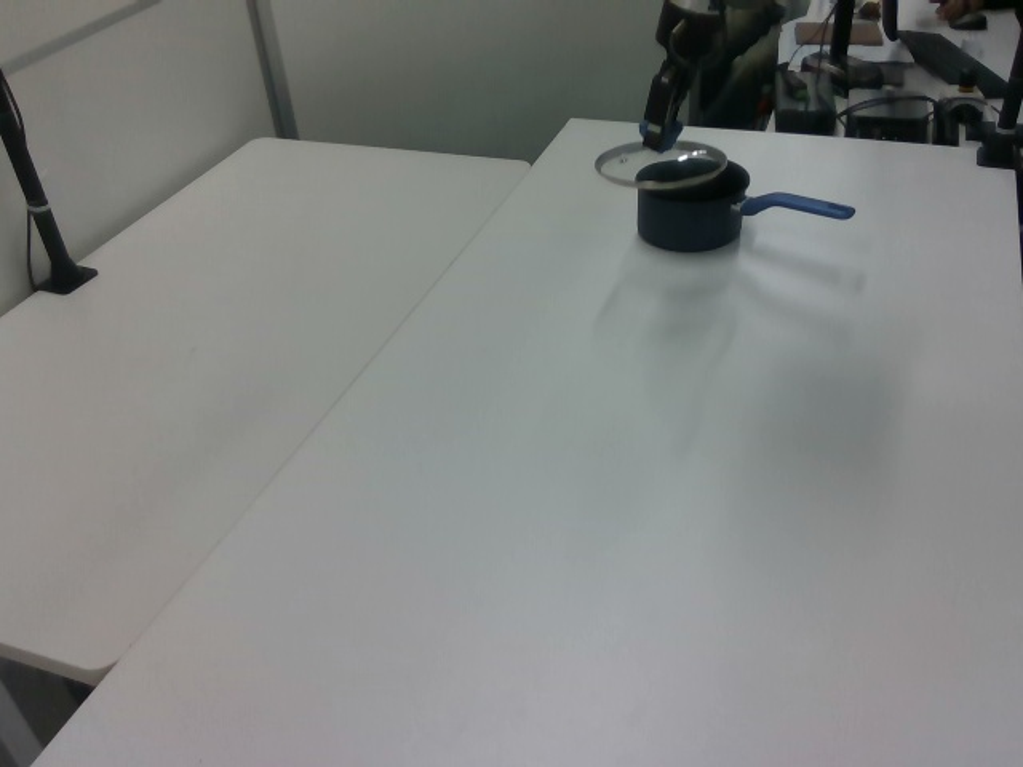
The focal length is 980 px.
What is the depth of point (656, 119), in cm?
118.1
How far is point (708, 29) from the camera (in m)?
1.127
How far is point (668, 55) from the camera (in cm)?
115.2
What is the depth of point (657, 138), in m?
1.219
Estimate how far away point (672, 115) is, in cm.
126.8
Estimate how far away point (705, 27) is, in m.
1.125
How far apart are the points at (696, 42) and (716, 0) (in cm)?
5.4
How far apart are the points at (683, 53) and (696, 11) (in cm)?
4.8
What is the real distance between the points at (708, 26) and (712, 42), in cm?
2.4
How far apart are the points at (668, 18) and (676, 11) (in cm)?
1.1
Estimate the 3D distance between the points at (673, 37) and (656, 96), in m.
0.069
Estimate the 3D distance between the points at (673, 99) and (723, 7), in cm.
12.7
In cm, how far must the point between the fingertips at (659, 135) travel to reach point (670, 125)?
3.1
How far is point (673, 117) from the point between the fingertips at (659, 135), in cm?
3.4
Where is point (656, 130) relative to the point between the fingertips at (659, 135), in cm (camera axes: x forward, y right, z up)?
-4.9, -1.1, -0.7
